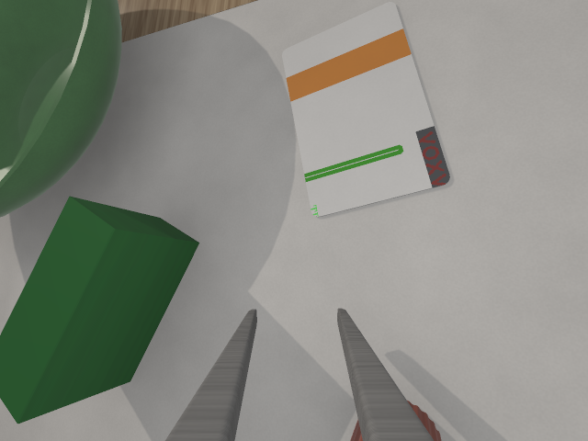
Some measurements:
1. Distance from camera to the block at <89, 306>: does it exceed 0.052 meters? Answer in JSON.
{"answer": true}
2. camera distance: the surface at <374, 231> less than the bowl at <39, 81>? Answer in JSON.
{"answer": true}
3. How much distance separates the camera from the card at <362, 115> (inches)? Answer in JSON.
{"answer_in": 4.9}
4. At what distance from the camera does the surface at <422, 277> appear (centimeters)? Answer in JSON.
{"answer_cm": 10.7}
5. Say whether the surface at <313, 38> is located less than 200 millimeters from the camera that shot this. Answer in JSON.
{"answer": true}
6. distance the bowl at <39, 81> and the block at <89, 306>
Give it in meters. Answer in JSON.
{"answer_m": 0.201}
